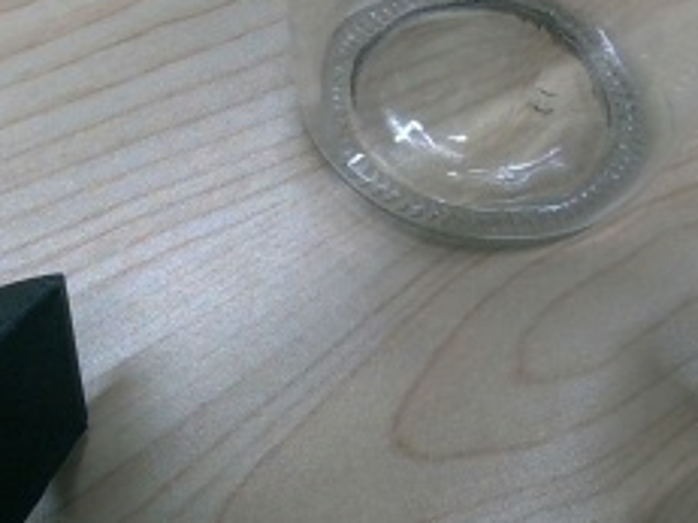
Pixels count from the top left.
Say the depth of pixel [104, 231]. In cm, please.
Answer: It's 11.0 cm away.
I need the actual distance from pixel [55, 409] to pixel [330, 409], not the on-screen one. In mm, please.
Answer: Around 38 mm.
